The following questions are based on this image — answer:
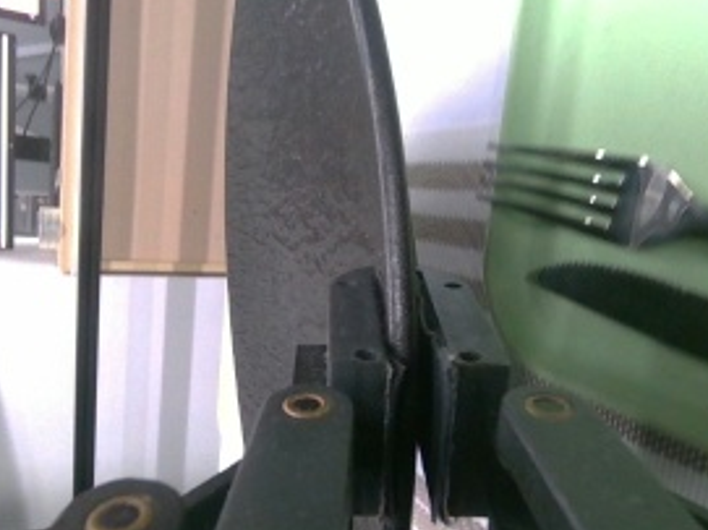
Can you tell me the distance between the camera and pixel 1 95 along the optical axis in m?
1.603

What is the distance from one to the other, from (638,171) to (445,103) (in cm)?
10.2

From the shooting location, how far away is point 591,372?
0.168 m

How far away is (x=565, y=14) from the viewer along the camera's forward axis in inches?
7.20

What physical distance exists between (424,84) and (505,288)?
11.0 centimetres

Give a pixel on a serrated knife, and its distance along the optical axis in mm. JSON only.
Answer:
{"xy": [696, 330], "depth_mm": 143}

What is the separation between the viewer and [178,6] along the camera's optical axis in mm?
1449

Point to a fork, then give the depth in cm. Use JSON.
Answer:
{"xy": [620, 191], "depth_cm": 16.4}

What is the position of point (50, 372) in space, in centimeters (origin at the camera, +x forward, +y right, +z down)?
(130.9, -71.8, 25.4)

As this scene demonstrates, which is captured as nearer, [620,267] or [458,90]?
[620,267]

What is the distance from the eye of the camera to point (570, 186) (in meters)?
0.179

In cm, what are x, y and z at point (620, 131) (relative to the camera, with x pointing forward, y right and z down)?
(16.5, 7.6, -3.8)

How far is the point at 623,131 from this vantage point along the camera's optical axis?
6.47 inches

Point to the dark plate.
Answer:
(312, 220)

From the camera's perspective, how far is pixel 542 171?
189mm

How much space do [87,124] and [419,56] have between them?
3.340ft

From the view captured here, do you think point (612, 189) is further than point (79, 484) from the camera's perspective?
No

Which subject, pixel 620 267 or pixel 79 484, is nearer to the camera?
pixel 620 267

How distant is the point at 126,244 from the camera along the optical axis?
1426 millimetres

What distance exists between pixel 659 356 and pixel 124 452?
5.002ft
